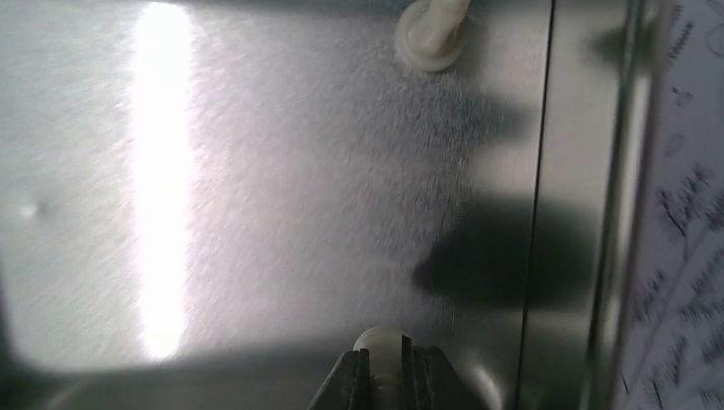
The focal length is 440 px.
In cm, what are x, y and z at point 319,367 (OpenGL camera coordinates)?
(-1.3, -5.1, -13.8)

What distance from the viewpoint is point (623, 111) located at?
124 mm

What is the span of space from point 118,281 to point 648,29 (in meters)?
0.170

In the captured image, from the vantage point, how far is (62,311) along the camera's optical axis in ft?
0.448

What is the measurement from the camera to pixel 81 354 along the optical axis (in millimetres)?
139

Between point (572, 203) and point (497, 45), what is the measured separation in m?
0.051

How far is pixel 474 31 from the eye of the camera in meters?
0.118

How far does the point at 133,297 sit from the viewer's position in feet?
0.442

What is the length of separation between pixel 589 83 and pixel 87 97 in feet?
0.460

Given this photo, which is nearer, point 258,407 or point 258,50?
point 258,50

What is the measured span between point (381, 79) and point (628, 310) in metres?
0.106

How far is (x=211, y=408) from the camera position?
0.466 feet

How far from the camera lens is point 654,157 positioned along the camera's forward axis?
0.415 feet

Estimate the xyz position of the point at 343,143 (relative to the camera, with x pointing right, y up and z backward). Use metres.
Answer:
(-0.005, 0.017, -0.124)

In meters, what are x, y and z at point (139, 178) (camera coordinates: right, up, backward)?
(-0.063, 0.007, -0.128)

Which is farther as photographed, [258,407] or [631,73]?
[258,407]

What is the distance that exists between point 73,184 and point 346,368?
0.100 m

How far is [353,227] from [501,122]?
0.169 feet

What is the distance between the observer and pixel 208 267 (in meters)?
0.132

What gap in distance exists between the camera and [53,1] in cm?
12.1
